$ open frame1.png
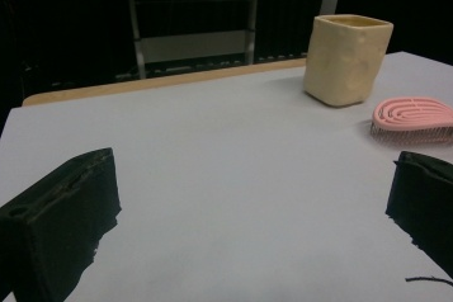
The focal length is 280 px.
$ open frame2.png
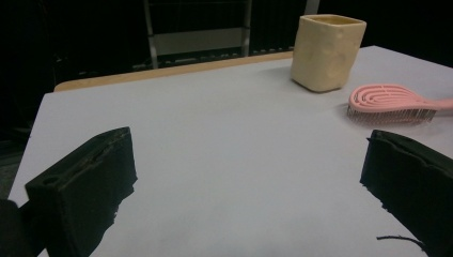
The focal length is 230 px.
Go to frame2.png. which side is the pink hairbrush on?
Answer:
Right
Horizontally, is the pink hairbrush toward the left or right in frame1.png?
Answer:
Right
